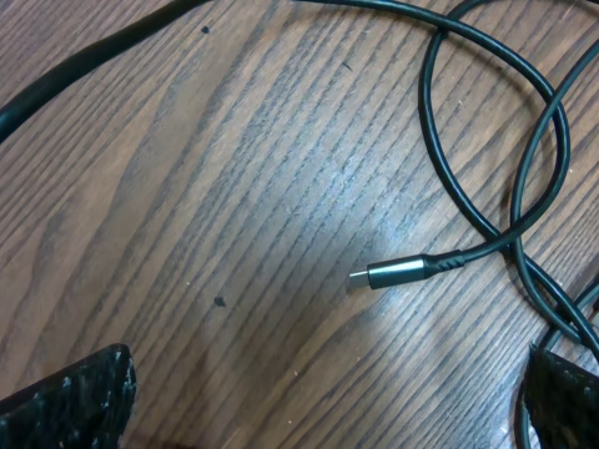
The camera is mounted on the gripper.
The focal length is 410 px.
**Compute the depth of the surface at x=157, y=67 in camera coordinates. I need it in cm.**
18.6

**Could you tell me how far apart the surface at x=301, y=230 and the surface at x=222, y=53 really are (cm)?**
8.7

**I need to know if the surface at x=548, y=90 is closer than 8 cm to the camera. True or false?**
false

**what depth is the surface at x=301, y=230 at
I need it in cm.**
17.3

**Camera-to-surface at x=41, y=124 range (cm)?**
18.8

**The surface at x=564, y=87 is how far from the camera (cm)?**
15.0

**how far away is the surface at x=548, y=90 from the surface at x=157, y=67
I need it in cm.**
16.7

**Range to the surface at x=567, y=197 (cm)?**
16.4

